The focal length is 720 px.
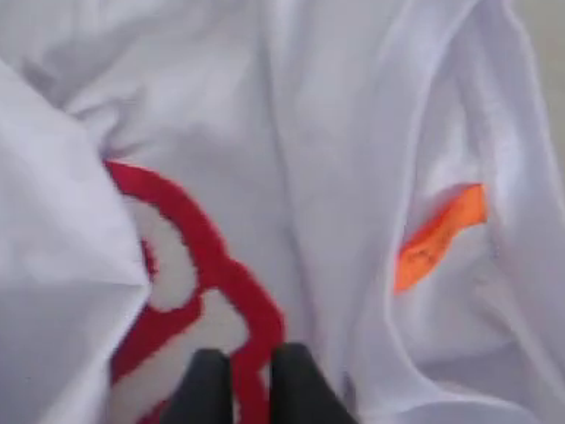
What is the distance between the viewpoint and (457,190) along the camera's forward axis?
25.1cm

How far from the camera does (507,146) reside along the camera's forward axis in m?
0.251

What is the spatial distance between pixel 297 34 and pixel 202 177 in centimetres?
6.1

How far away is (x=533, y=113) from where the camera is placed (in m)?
0.251

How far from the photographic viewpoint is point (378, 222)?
0.825ft

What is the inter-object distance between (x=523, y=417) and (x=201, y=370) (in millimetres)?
177

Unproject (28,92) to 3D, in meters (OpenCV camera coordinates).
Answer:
(-0.091, -0.043, 0.254)

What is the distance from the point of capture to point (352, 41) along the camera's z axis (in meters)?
0.253

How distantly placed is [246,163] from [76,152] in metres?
0.061

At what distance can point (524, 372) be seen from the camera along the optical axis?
0.817ft

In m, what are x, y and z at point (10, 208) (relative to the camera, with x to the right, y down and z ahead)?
(-0.097, -0.001, 0.255)

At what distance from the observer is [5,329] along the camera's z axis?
0.255m

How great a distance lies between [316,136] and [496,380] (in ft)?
0.339

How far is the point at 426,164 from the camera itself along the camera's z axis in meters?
0.252

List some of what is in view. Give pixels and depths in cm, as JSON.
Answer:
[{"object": "shirt", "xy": [297, 62], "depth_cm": 25.4}]
